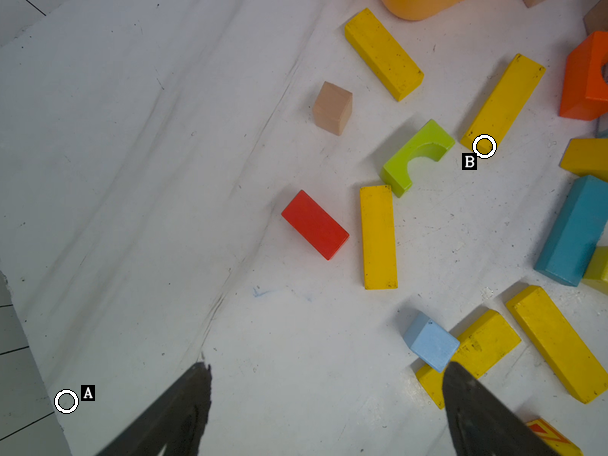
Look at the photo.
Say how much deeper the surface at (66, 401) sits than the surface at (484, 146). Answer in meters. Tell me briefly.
About 0.054 meters further away.
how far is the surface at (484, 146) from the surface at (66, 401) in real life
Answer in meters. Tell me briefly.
The distance is about 0.480 meters.
